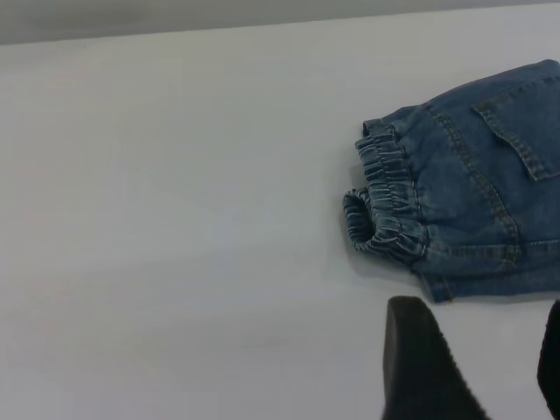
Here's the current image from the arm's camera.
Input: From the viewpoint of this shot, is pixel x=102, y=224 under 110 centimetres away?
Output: Yes.
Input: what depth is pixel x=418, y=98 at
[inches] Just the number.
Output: 24.6
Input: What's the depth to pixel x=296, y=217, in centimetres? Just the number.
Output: 53.2
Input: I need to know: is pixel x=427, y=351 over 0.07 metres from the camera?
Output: Yes.
